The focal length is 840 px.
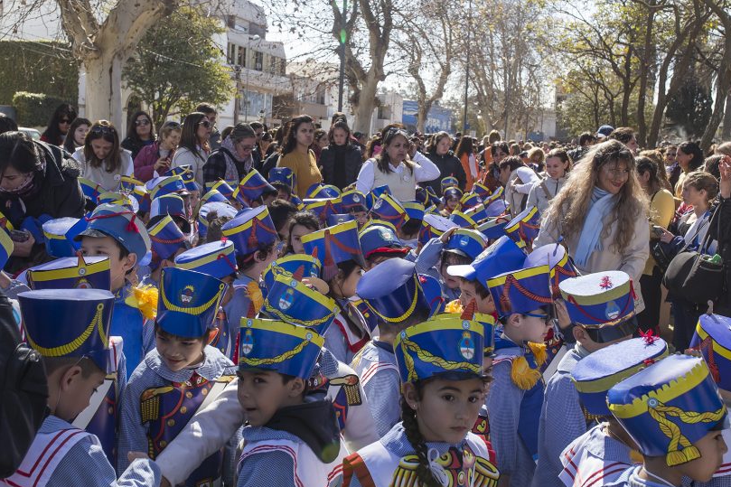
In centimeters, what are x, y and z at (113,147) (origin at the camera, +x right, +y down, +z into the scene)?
(-222, -84, 733)

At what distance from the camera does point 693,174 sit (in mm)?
7571

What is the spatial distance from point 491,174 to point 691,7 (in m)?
11.4

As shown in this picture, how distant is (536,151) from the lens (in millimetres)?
13802

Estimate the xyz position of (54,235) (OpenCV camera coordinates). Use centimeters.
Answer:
(-169, -4, 454)

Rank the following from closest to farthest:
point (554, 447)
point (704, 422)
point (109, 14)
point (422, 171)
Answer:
point (704, 422) < point (554, 447) < point (422, 171) < point (109, 14)

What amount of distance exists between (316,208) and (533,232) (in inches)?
73.4

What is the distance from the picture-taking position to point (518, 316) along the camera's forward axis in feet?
12.5

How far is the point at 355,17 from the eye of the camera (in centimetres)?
1648

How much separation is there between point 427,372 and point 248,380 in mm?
588

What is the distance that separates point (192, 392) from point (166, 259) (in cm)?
251

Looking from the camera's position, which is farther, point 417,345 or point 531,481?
point 531,481

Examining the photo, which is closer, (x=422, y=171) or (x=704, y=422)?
(x=704, y=422)

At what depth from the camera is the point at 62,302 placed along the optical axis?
2.47m

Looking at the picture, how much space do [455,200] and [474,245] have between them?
18.0ft

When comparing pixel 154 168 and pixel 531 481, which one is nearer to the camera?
pixel 531 481

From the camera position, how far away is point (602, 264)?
556 centimetres

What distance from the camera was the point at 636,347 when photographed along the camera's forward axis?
2.82 m

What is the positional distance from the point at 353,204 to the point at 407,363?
4578 mm

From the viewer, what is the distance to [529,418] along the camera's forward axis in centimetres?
362

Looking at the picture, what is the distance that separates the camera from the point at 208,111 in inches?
366

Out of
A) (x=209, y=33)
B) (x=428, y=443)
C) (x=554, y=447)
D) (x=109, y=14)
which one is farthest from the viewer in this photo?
(x=209, y=33)

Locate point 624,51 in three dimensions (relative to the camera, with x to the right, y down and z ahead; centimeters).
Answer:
(934, -691, 3036)
